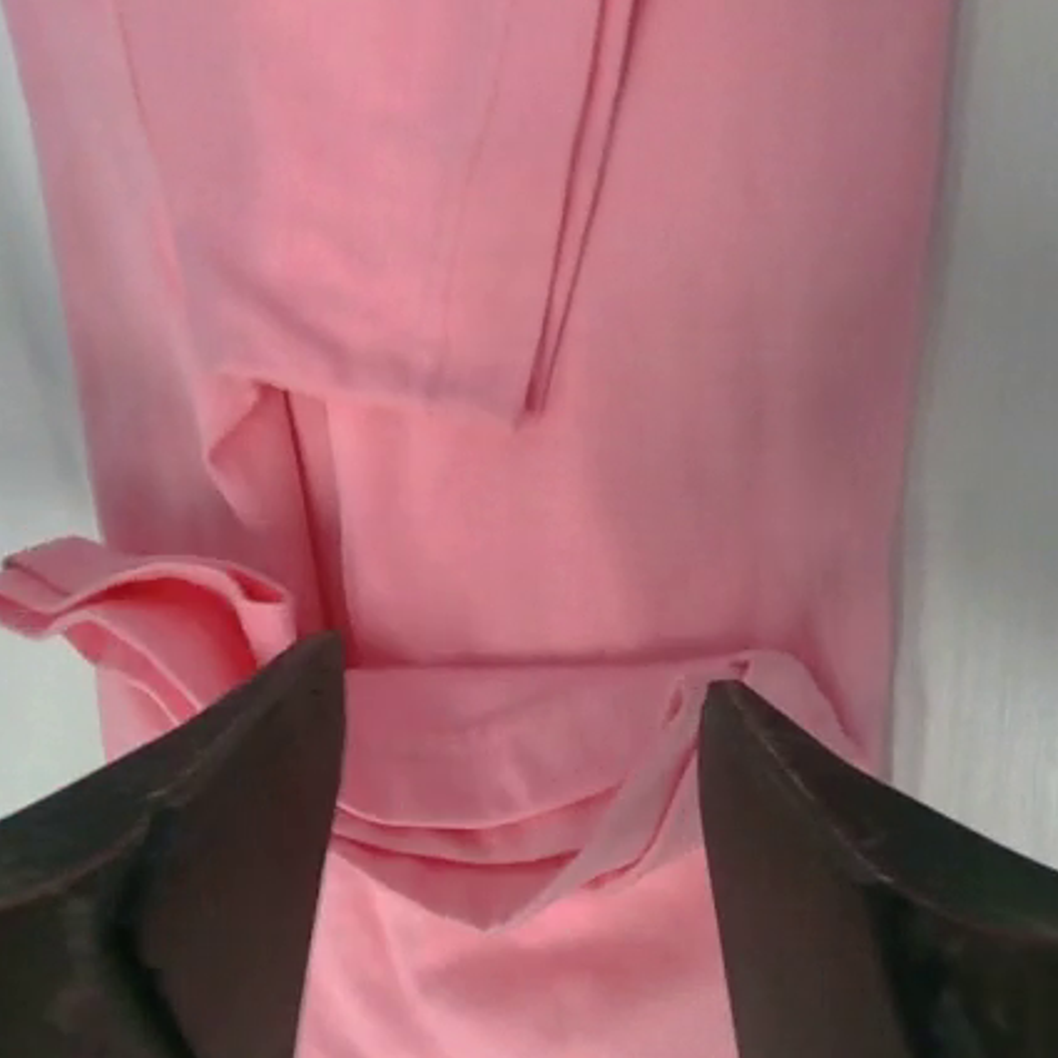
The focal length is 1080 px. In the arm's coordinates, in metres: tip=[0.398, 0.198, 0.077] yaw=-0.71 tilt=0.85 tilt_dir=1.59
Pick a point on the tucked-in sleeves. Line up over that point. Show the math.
Tucked-in sleeves: at (466, 247)
Going straight down, the gripper lands at: (713, 594)
Error right in the image: about -0.051 m
Error up in the image: about 0.059 m
Image right, in the arm's axes = (cos(yaw), sin(yaw)) = (cos(-0.71), sin(-0.71)) = (0.758, -0.652)
Image up, in the arm's axes = (-sin(yaw), cos(yaw)) = (0.652, 0.758)
Move = error right * image right + error up * image up = -0.051 * (0.758, -0.652) + 0.059 * (0.652, 0.758) = (0.000, 0.078) m
Goal = tip + move = (0.398, 0.198) + (0.000, 0.078) = (0.398, 0.276) m
Distance to move = sqrt(0.000^2 + 0.078^2) = 0.078 m
Already lined up (within 0.02 m)? 0.078 >= 0.02, so no
